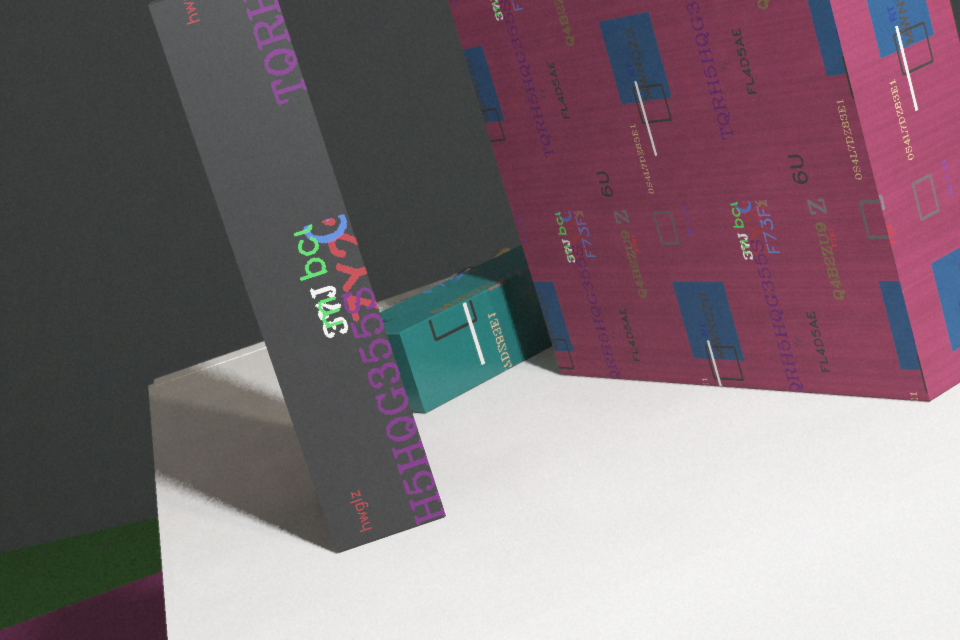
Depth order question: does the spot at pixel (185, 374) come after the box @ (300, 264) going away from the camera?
yes
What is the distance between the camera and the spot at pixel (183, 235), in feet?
12.9
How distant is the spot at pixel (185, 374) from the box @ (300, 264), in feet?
1.3
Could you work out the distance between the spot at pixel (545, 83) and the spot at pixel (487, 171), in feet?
10.3
